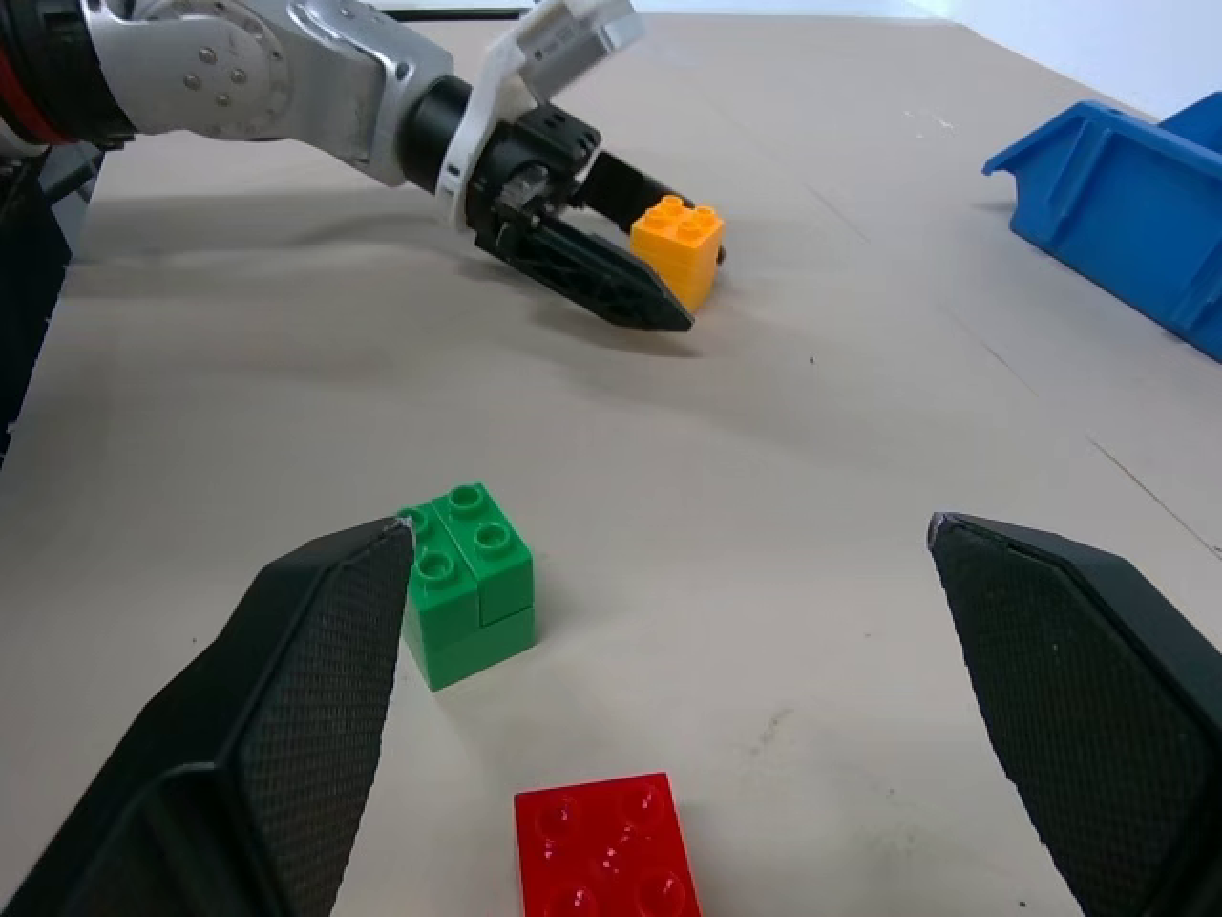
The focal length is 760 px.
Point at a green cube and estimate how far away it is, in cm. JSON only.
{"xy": [470, 583], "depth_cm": 17.5}
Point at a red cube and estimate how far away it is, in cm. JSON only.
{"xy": [606, 845], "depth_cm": 13.6}
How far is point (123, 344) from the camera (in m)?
0.281
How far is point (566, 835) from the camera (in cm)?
13.7
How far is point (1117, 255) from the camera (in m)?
0.378
